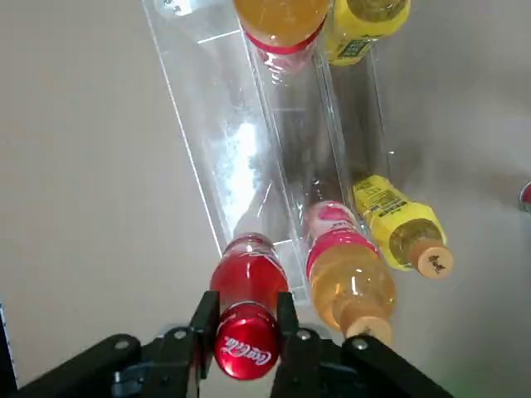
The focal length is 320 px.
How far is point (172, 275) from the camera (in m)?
0.530
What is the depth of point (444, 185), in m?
0.461
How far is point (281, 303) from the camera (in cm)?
13.3
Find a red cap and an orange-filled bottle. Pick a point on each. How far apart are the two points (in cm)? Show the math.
Red cap: at (246, 350), depth ~ 13.1 cm
Orange-filled bottle: at (283, 28), depth ~ 19.3 cm
Difference in the image plane ~ 16.7 cm
Depth difference = 19.3 - 13.1 = 6.2 cm
Straight-line distance = sqrt(difference in the image plane**2 + depth difference**2) = sqrt(16.7**2 + 6.2**2) = 17.8 cm
